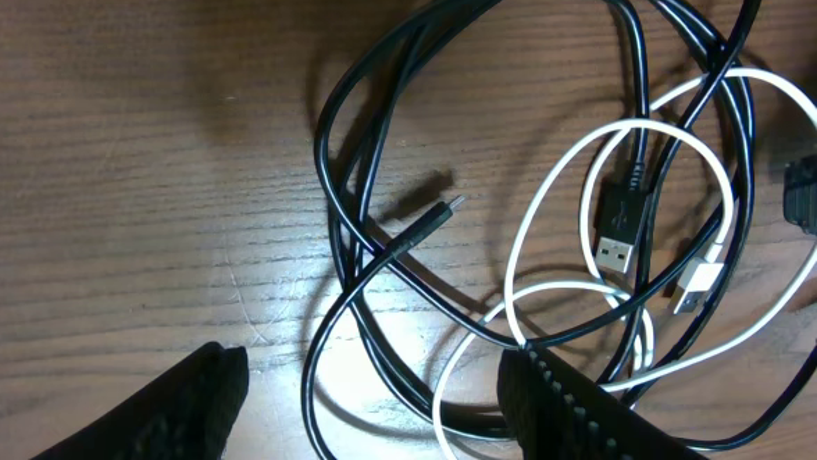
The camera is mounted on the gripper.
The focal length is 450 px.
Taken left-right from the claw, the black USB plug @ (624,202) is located 9.7 cm right.
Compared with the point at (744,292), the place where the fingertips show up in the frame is lower.
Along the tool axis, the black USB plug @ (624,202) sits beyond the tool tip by 8.7 cm.
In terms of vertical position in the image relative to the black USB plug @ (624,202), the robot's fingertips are further down.
